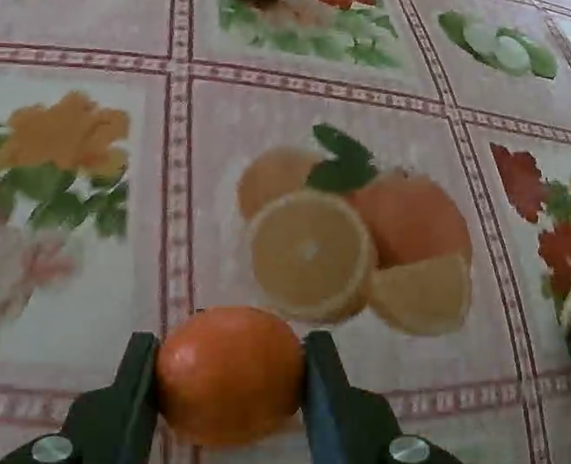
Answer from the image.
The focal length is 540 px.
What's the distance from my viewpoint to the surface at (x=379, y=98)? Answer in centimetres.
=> 21.7 centimetres
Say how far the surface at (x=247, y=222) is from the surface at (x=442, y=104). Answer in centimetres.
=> 11.7 centimetres
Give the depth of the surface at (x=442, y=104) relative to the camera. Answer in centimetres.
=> 23.0 centimetres
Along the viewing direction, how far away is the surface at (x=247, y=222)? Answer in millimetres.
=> 168 millimetres
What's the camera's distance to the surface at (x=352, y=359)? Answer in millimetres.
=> 157 millimetres
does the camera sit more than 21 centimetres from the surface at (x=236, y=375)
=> no
